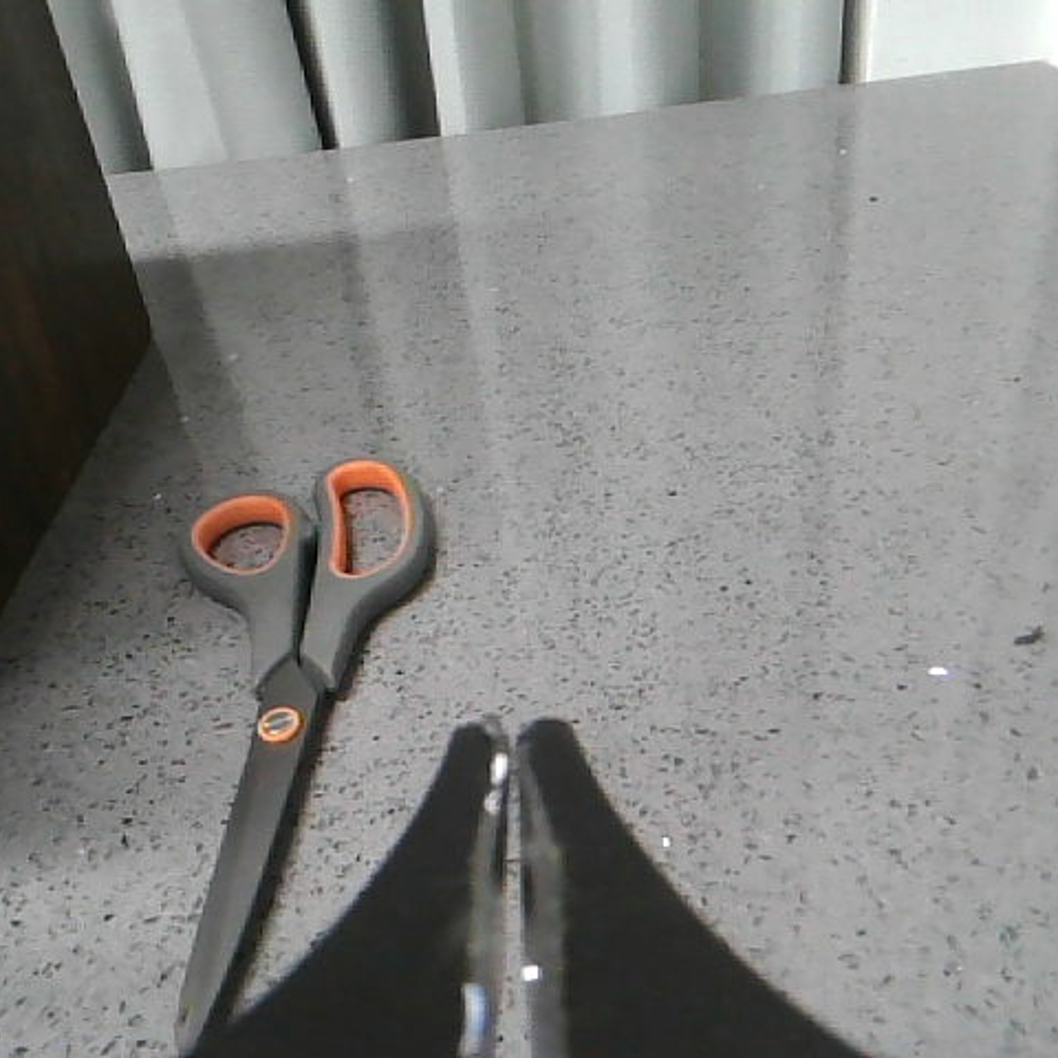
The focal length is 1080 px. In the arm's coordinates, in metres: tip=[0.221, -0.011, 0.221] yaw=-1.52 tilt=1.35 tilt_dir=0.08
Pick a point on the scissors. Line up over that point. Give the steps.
Scissors: pixel (309, 605)
Spot straight below the gripper: below the picture
Gap right in the picture ≈ -0.068 m
Gap up in the picture ≈ 0.159 m
Picture right, in the arm's axes = (cos(yaw), sin(yaw)) = (cos(-1.52), sin(-1.52)) = (0.051, -0.999)
Picture up, in the arm's axes = (-sin(yaw), cos(yaw)) = (0.999, 0.051)
Move = gap right × picture right + gap up × picture up = -0.068 × (0.051, -0.999) + 0.159 × (0.999, 0.051) = (0.155, 0.076) m
Target = tip + move = (0.221, -0.011) + (0.155, 0.076) = (0.376, 0.065) m
Distance to move = √(0.155² + 0.076²) = 0.173 m
Already lined up (within 0.02 m)? 0.173 ≥ 0.02, so no
